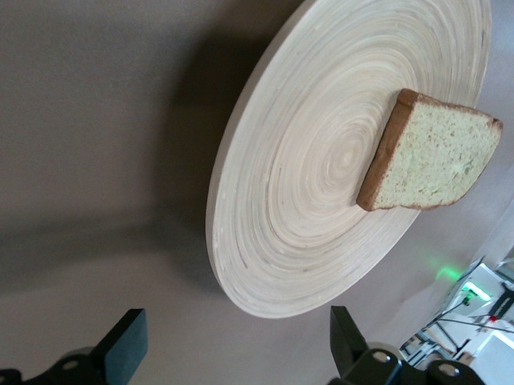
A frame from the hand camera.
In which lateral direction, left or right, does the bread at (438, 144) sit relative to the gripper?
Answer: I'm going with right.
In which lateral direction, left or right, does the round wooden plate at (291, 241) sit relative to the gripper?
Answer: I'm going with right.
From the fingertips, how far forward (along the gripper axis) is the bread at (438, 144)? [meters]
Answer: That'd be 0.14 m.
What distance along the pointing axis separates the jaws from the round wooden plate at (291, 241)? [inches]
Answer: About 4 in, forward only.
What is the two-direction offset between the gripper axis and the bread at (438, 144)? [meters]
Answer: Move 0.18 m to the right and 0.10 m up.
